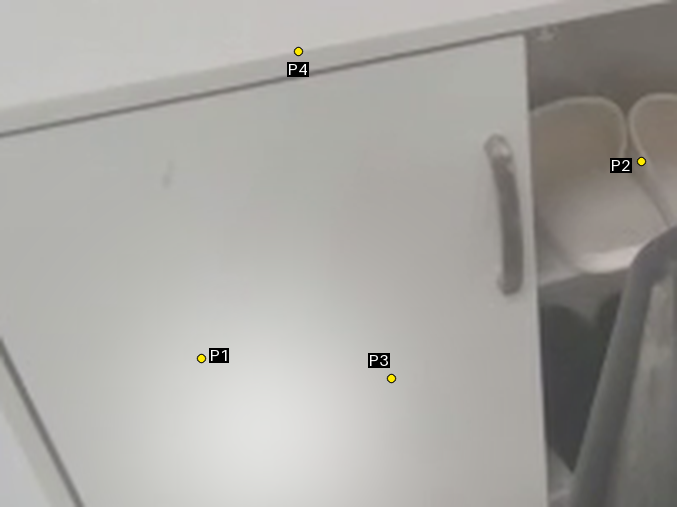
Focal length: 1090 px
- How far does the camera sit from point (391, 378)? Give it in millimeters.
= 503
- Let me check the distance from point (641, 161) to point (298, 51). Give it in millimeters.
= 285
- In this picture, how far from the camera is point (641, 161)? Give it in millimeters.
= 615
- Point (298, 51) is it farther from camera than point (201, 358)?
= No.
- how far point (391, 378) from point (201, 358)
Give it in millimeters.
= 86
